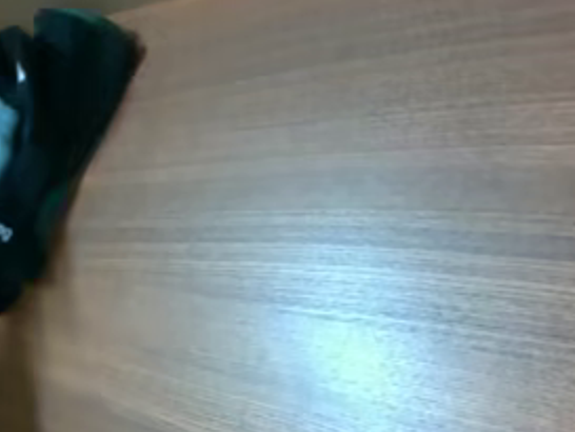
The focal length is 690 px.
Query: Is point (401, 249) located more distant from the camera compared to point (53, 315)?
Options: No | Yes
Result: No
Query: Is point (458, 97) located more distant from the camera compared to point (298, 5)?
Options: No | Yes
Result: No
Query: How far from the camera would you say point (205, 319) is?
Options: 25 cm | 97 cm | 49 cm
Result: 49 cm
